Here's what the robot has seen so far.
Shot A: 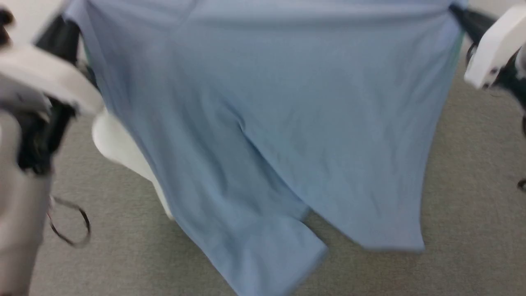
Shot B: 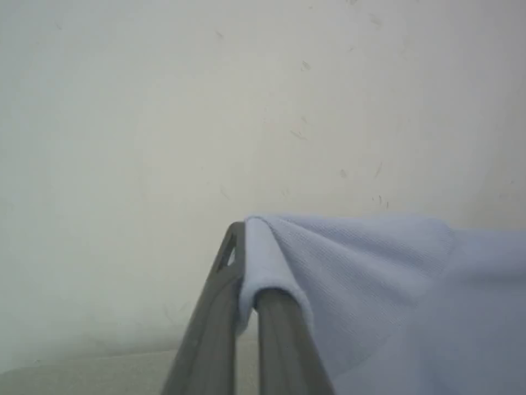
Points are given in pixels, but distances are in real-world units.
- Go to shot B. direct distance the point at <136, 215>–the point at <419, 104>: 50.3 cm
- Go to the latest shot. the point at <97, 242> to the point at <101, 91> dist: 23.6 cm
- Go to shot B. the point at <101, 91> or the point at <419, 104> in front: The point at <101, 91>
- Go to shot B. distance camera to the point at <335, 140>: 44.5 cm
